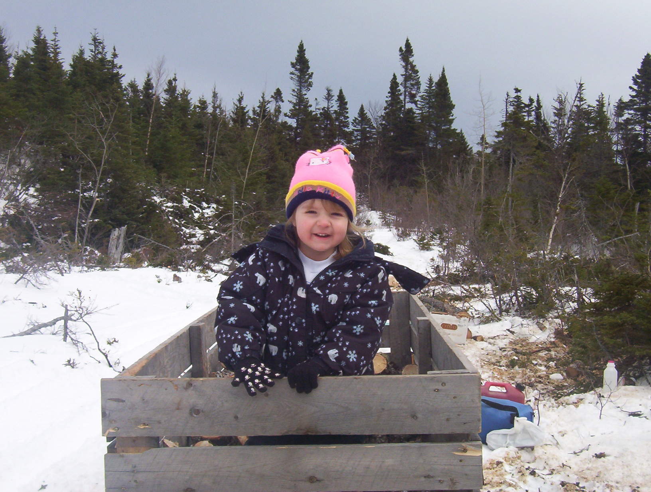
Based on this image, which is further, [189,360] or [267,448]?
[189,360]

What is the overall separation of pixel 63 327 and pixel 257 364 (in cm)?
433

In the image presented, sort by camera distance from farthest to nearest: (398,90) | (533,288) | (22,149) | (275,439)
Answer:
(398,90) → (22,149) → (533,288) → (275,439)

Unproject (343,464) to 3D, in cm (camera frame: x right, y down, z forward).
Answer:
(7, 85, 174)

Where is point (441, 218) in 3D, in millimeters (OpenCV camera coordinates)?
(4791, -1130, 18375)

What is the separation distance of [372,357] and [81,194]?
634 inches

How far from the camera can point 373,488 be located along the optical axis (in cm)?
174

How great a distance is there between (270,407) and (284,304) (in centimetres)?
63

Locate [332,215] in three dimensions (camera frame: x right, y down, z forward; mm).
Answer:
(39, -158, 2336)

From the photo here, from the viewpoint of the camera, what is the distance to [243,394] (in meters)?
1.76

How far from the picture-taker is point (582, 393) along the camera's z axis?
4.02 metres

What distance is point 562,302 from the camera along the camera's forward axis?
245 inches

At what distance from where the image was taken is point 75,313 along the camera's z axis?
550cm

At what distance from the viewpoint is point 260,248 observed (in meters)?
2.40

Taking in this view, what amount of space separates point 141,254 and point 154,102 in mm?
18832

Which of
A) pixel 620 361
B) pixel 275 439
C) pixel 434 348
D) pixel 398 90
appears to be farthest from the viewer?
pixel 398 90

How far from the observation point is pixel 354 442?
210 cm

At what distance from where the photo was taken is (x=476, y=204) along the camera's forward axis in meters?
14.9

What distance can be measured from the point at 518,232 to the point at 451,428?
32.6 feet

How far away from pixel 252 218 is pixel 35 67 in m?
19.1

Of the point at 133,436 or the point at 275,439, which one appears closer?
the point at 133,436

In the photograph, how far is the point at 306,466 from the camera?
1737 mm

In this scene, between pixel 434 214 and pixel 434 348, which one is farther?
pixel 434 214
